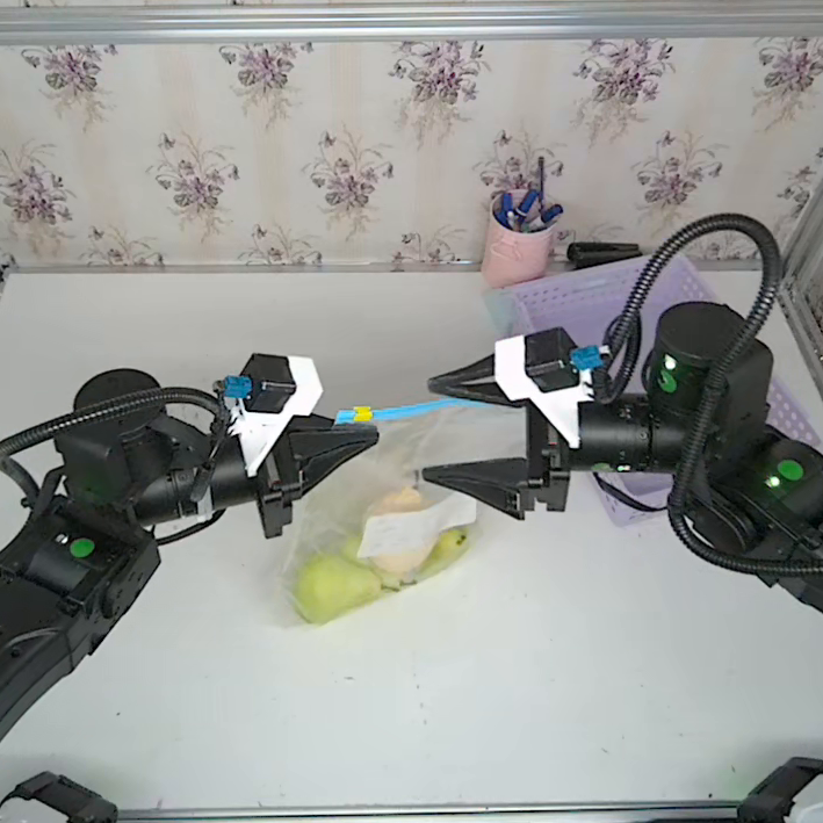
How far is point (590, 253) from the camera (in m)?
1.247
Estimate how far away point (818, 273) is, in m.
1.232
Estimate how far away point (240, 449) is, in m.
0.607
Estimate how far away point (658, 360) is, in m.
0.541
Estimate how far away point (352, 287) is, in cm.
122.8
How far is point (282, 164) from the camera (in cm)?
114.4
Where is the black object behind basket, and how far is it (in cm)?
(582, 254), 124.4 cm
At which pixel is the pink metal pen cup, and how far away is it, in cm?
(509, 255), 115.0 cm
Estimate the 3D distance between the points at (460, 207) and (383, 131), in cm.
15.7
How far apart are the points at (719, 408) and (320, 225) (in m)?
0.786
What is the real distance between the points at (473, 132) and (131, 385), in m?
0.706
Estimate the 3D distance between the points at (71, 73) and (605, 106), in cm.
66.8
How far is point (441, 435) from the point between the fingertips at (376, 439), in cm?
6.6
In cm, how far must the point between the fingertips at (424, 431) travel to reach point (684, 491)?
18.3
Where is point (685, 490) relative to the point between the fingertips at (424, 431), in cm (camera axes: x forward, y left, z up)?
-8.5, -16.0, -2.9
